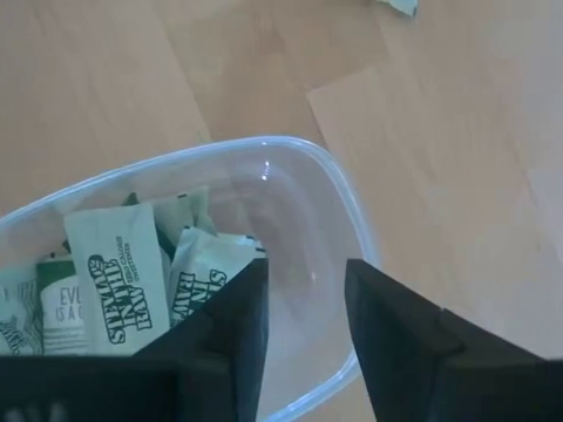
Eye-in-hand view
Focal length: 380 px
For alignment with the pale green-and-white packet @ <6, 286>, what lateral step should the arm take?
Just about 10 centimetres left.

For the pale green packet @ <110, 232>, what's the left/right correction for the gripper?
Best guess: 7 centimetres left.

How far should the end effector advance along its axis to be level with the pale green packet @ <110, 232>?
Estimated 3 centimetres.

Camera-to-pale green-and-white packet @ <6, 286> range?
It's about 13 centimetres away.

